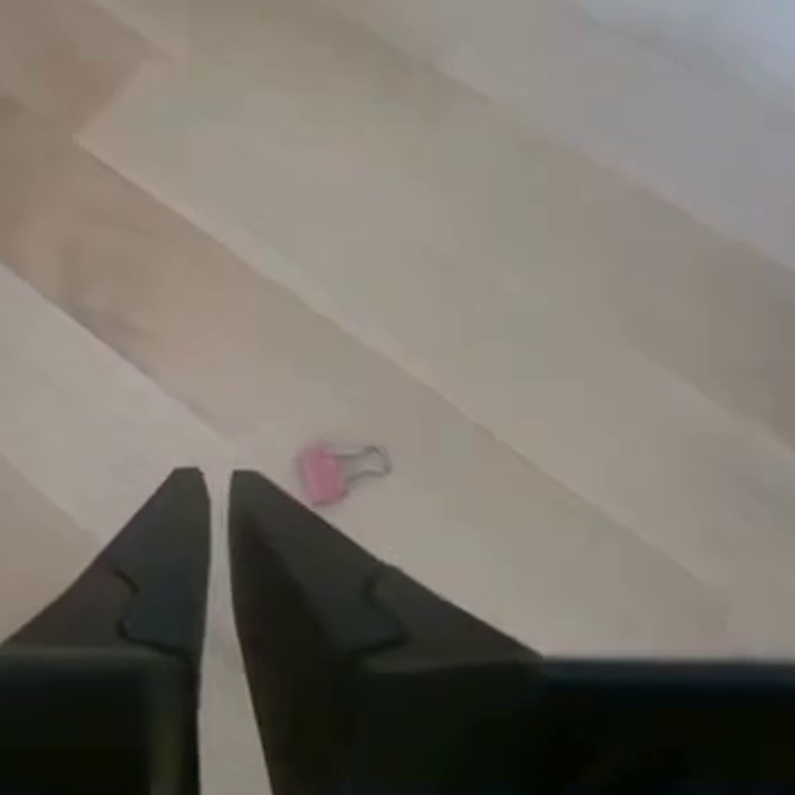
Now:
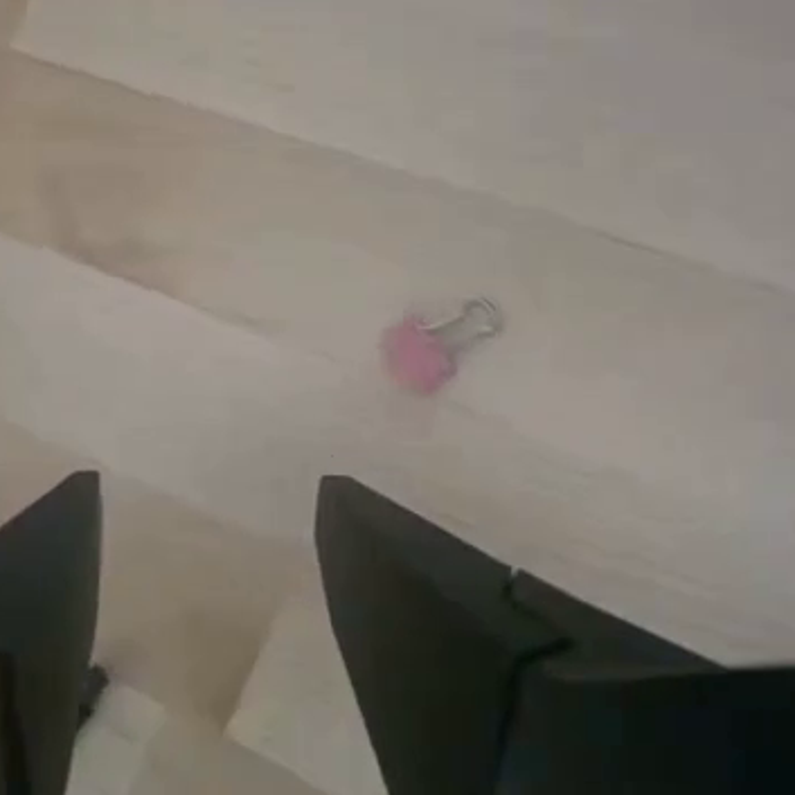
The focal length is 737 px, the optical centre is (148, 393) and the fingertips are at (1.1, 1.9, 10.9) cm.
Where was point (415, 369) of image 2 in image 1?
[317, 484]
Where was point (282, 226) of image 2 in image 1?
[244, 343]
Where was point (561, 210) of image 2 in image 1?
[454, 399]
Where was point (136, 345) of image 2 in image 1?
[99, 400]
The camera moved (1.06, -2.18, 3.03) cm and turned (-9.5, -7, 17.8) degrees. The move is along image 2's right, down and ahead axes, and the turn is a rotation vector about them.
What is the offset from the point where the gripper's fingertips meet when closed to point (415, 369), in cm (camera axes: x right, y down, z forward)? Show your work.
In image 1: (317, 484)
Lens distortion: small
Without the rotation = (317, 484) rotated by (9.5, 7, -17.8) degrees = (415, 292)
Shift in y = 292 - 369 = -77 px
Pixels from centre = 292 - 393 = -101 px
Depth = (focal length × move down - pixels from centre × move ahead) / shift = (737 × (-2.18) - (-101) × 3.03) / (-77) = (-1606.66 - (-306.03)) / (-77) = -1300.63 / (-77) = 16.9 cm
Right of the camera = (x - centre x) × depth / focal length = (415 - 148) × 16.9 / 737 = 6.1 cm
Down from the camera = (y - centre y) × depth / focal length = (369 - 393) × 16.9 / 737 = -0.6 cm
Offset = (right, down, depth) - fingertips = (6.1, -0.6, 16.9) - (1.1, 1.9, 10.9) = (5.0, -2.5, 6.0) cm
Between the fingers? no
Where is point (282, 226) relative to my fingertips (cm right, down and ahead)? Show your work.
In image 1: (244, 343)
Lens distortion: small
Without the rotation = (244, 343) rotated by (9.5, 7, -17.8) degrees = (300, 174)
Shift in y = 174 - 226 = -52 px
Pixels from centre = 174 - 393 = -219 px
Depth = (focal length × move down - pixels from centre × move ahead) / shift = (737 × (-2.18) - (-219) × 3.03) / (-52) = (-1606.66 - (-663.57)) / (-52) = -943.09 / (-52) = 18.1 cm
Right of the camera = (x - centre x) × depth / focal length = (282 - 148) × 18.1 / 737 = 3.3 cm
Down from the camera = (y - centre y) × depth / focal length = (226 - 393) × 18.1 / 737 = -4.1 cm
Offset = (right, down, depth) - fingertips = (3.3, -4.1, 18.1) - (1.1, 1.9, 10.9) = (2.2, -6.0, 7.2) cm
Between the fingers? no
